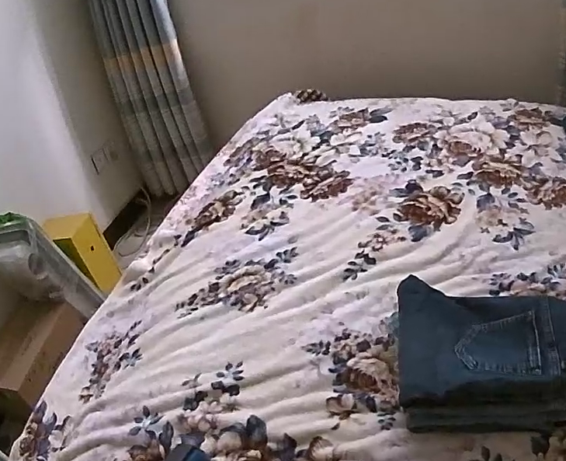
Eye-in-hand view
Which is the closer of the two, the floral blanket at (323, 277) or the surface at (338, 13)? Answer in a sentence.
The floral blanket at (323, 277) is nearer the lens.
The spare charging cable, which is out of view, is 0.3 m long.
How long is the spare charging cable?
The spare charging cable is 0.3 m long.
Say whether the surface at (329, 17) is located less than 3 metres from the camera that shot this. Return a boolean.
true
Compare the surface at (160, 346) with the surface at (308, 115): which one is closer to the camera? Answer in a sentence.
The surface at (160, 346) sits closer.
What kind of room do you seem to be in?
It looks like a bedroom.
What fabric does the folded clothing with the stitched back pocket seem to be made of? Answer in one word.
Denim
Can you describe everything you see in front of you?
A bed with a cream, flower-patterned cover fills most of the view, with folded dark blue jeans lying on it at the right. To the left are a yellow box-like object, a clear plastic container and a brown cardboard box. A striped curtain hangs near the corner of the plain walls behind.
